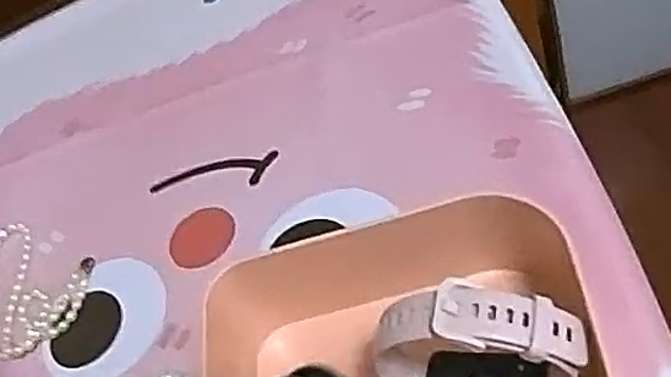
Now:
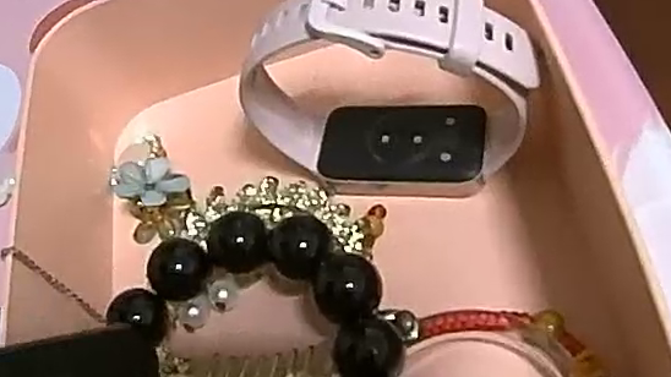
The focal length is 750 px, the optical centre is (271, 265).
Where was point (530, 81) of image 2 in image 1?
[582, 361]
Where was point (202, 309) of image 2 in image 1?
out of view
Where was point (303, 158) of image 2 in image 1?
out of view
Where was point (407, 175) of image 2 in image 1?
out of view
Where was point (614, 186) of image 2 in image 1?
out of view
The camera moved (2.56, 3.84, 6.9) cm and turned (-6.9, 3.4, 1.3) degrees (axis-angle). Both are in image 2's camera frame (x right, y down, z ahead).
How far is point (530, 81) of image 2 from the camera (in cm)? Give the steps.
Same point in image 1: (582, 361)
Lens distortion: too large to triangulate
Depth ~ 14.3 cm
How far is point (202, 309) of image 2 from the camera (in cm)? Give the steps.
Same point in image 1: out of view, so can't triangulate
Depth ~ 18.2 cm
